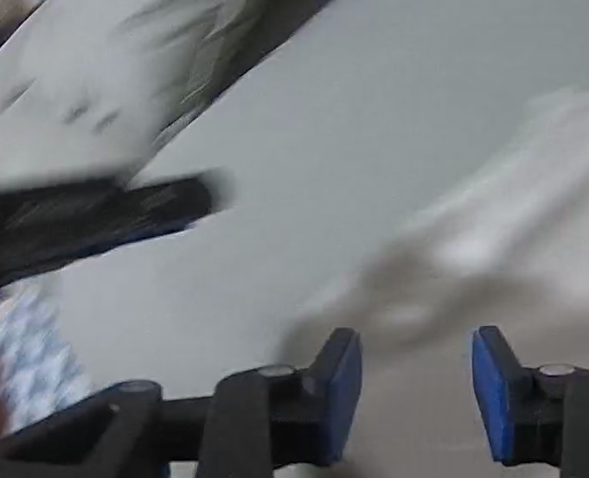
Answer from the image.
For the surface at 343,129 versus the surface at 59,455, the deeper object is the surface at 343,129.
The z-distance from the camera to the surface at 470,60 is 46.8 centimeters.
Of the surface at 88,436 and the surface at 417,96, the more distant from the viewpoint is the surface at 417,96.
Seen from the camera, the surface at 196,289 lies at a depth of 44.4 centimeters.
